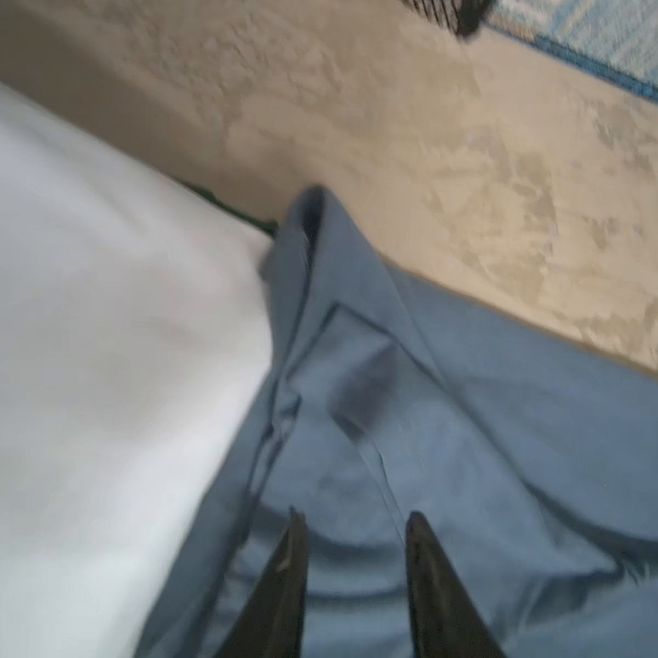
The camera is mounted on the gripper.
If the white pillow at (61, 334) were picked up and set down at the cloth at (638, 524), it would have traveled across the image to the right.
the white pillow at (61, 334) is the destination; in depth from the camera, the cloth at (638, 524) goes closer
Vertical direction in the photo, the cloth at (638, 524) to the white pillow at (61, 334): up.
